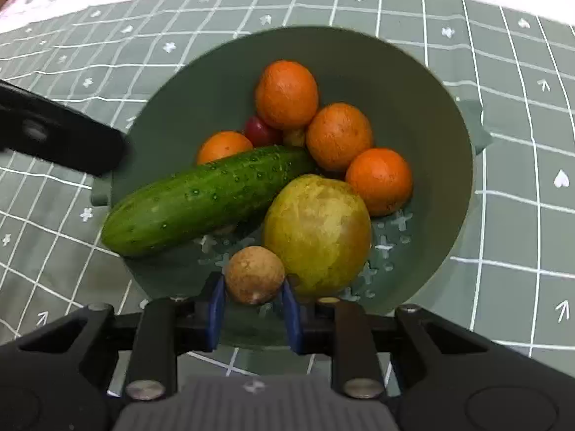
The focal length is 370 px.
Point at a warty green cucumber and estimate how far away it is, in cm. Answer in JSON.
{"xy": [206, 198], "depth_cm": 18.5}
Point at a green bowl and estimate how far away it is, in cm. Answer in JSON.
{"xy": [434, 99], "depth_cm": 18.7}
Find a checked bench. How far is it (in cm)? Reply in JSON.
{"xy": [557, 158], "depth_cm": 21.7}
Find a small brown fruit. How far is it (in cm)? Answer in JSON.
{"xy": [254, 275], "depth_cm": 13.8}
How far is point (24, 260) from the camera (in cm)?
29.5
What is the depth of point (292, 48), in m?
0.235
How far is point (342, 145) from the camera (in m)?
0.230
